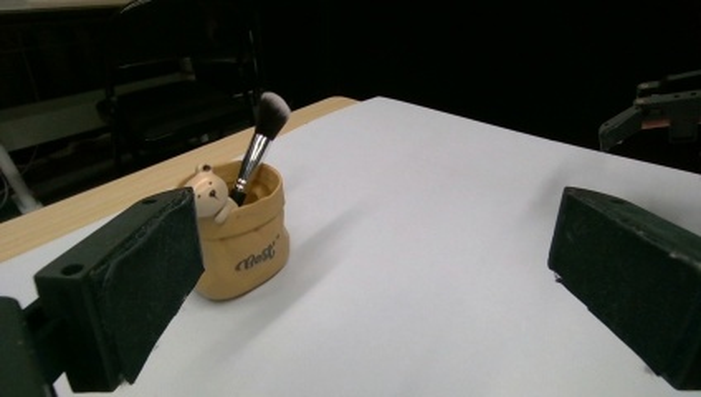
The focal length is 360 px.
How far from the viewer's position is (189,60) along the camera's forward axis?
5.196 feet

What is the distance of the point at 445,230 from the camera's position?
34.2 centimetres

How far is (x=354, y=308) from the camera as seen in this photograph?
0.263 m

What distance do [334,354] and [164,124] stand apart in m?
1.075

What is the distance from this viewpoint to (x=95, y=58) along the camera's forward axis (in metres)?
1.510

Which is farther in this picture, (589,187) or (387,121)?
(387,121)

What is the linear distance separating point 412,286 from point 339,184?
6.37 inches

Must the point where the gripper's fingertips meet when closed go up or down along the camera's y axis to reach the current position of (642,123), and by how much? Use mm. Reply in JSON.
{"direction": "up", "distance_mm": 69}

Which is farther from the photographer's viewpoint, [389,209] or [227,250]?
[389,209]

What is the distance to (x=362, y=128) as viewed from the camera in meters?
0.540

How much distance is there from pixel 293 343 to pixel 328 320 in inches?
1.15

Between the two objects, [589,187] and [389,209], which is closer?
[389,209]

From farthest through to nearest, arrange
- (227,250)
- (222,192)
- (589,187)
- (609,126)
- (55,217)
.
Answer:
(589,187), (55,217), (609,126), (227,250), (222,192)

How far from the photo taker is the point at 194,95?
1304 mm

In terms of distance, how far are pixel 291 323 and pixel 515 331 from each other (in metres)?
0.157

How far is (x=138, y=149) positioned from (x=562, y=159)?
1096mm

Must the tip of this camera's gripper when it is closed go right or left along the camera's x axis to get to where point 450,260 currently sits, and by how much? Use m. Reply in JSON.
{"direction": "right", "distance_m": 0.076}

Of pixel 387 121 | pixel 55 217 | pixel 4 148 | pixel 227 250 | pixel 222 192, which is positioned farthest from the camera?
pixel 4 148

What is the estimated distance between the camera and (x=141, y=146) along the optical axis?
40.66 inches

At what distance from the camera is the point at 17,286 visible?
0.271m

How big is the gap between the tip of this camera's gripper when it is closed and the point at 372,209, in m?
0.256

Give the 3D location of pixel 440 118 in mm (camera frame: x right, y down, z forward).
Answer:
(146, -131, 584)

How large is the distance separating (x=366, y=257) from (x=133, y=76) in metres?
1.611

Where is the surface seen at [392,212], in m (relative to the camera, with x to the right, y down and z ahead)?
(0.042, 0.014, 0.365)

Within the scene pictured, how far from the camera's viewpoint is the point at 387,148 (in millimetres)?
486

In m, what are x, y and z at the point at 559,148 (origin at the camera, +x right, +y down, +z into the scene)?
(0.294, -0.071, 0.502)

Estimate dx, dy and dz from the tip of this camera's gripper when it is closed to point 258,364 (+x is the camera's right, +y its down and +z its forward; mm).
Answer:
(-68, 103, 114)
